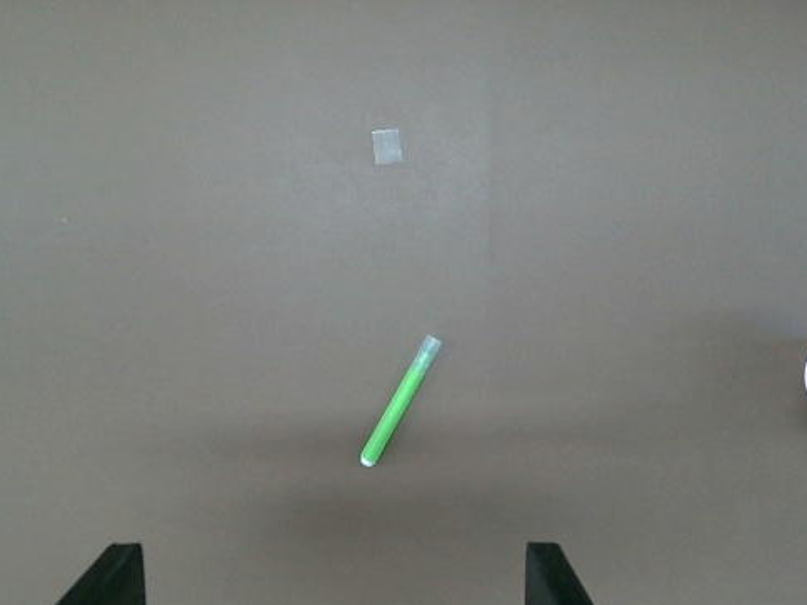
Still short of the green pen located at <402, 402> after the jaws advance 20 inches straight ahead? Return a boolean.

false

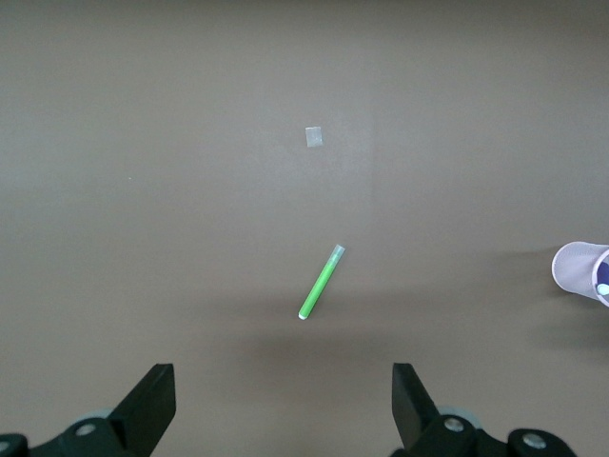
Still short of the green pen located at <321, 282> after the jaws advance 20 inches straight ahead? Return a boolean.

false

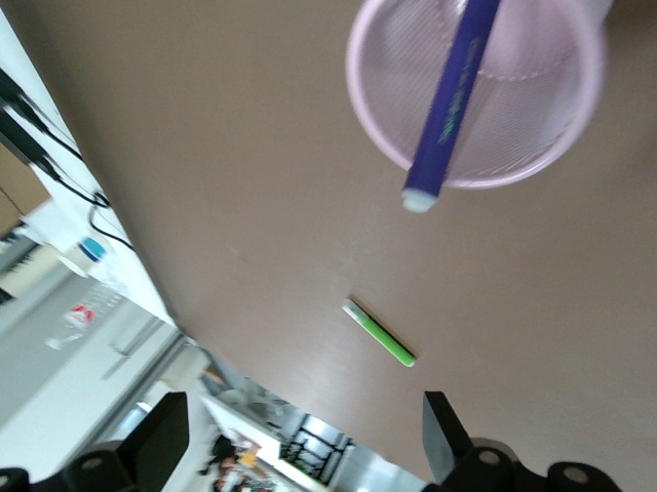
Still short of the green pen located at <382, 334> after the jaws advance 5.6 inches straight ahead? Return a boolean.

true

